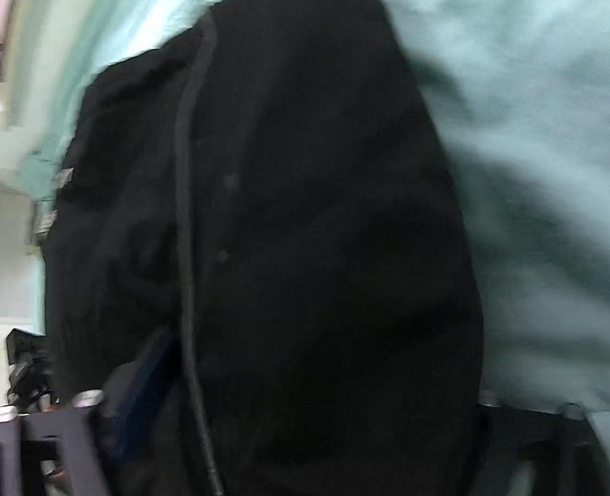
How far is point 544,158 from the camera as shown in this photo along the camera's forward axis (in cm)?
7.6

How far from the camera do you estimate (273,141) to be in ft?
0.342

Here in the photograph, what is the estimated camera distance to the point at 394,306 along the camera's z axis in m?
0.088

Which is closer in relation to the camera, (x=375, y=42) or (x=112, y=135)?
(x=375, y=42)

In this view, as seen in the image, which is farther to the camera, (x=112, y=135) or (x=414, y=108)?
(x=112, y=135)

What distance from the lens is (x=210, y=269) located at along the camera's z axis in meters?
0.104

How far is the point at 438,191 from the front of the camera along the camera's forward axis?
0.093m

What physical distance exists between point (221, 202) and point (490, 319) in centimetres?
9.3

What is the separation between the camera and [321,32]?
0.107m

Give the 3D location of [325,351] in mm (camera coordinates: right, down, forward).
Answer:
(6, 30, 93)

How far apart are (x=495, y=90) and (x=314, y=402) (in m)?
0.113

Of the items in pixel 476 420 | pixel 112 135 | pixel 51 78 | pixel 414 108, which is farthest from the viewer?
pixel 51 78

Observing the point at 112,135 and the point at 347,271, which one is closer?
the point at 347,271

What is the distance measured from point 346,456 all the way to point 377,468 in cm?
1.0

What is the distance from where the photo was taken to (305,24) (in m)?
0.109

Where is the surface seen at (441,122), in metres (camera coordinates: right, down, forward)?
(0.046, -0.042, 0.100)

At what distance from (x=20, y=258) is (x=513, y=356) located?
1.538 meters

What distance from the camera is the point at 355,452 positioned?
0.275 feet

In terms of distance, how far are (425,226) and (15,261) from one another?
1514mm

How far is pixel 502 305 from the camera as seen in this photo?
0.084m

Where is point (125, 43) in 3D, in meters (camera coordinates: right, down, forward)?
(-0.288, -0.337, 0.409)

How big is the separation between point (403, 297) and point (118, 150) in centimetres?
16.9

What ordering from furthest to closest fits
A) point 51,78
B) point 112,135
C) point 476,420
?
point 51,78, point 112,135, point 476,420
